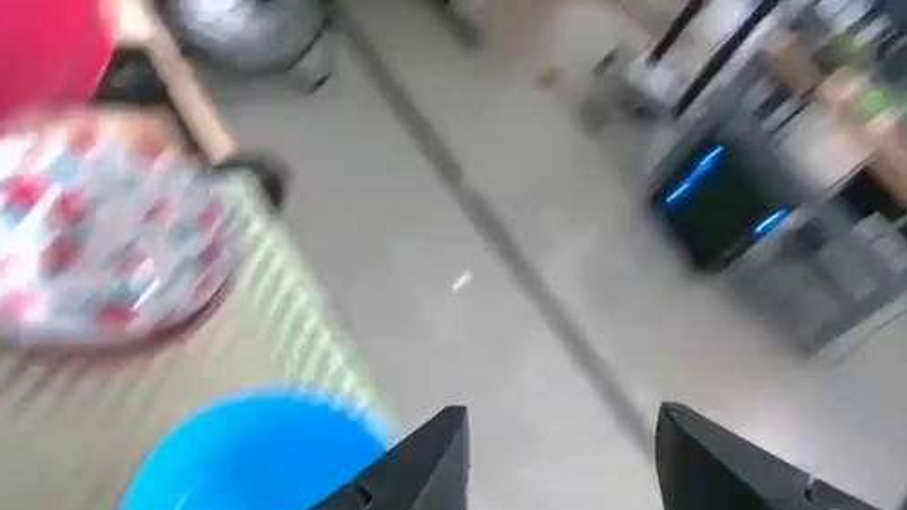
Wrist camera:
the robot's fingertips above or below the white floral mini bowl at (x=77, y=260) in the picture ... below
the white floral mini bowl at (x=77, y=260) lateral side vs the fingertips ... left
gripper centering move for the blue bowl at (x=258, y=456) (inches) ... left by 5.3, down by 4.0
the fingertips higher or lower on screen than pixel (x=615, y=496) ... higher
